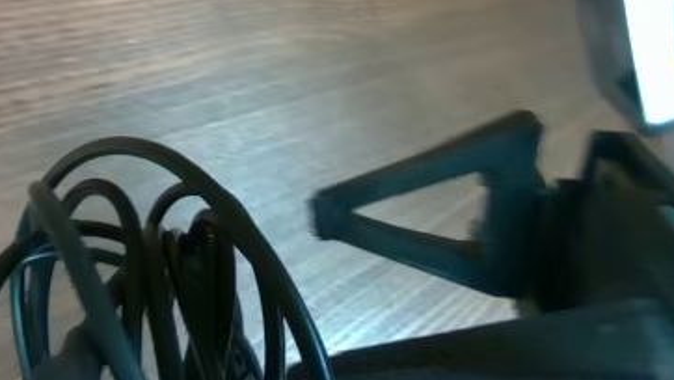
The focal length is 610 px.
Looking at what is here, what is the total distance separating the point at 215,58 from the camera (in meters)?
0.279

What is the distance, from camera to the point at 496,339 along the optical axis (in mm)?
115

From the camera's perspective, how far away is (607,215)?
14.6 cm

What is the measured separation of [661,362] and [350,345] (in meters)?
0.227

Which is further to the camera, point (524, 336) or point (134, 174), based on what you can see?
point (134, 174)

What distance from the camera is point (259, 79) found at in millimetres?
296

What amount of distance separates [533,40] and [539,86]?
3.8cm

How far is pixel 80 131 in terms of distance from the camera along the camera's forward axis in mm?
231

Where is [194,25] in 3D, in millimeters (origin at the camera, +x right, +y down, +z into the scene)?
(-63, -72, 273)

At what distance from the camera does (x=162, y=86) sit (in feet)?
0.847

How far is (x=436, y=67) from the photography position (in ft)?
1.320

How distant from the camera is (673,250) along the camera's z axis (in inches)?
5.02

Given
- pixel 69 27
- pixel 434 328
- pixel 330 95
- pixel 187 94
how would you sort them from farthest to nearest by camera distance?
pixel 434 328
pixel 330 95
pixel 187 94
pixel 69 27

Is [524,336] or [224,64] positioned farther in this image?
[224,64]

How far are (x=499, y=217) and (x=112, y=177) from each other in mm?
146

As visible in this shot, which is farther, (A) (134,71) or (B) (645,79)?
(A) (134,71)

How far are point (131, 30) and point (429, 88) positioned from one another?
7.98 inches

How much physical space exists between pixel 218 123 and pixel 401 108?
0.134 meters

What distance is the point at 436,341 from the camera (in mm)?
118

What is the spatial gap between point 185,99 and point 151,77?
17 millimetres

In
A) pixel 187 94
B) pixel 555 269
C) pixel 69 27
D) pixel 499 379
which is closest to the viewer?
pixel 499 379

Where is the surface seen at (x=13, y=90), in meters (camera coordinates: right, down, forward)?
(-0.114, -0.035, 0.216)

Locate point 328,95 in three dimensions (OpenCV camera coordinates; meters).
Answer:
(-0.005, -0.050, 0.328)
